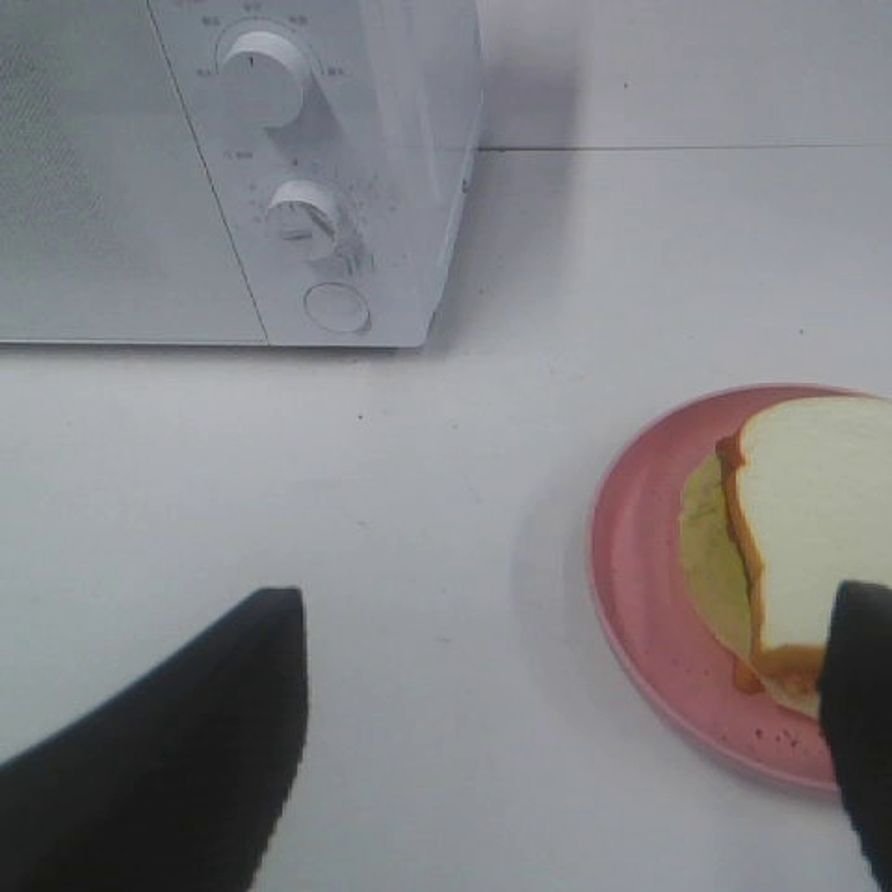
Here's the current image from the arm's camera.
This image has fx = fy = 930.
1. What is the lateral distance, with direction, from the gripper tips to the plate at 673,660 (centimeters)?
5.3 cm right
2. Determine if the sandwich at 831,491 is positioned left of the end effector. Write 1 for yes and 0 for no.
0
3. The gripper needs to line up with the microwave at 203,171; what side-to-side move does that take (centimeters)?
17.2 cm left
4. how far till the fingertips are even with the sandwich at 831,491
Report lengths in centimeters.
Approx. 26.9 cm
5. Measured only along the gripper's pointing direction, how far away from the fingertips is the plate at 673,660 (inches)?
Approx. 9.5 in
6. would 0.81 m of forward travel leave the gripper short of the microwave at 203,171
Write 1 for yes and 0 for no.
0
